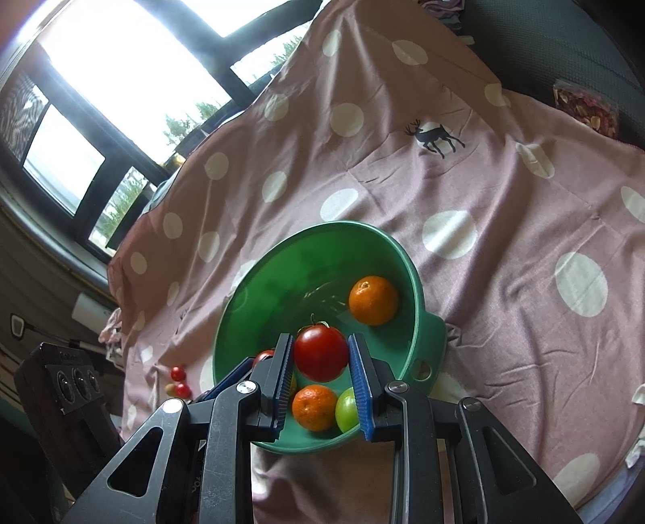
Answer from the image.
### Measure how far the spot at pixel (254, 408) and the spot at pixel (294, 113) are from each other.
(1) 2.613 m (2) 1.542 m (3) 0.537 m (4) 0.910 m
3

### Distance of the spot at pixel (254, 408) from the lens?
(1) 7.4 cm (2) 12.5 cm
1

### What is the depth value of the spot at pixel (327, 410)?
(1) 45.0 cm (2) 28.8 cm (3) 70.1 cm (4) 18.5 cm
4

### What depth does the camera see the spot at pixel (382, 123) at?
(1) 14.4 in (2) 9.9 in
1

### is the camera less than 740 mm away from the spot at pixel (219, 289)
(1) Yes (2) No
1

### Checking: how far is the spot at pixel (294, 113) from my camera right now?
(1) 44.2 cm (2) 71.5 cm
1

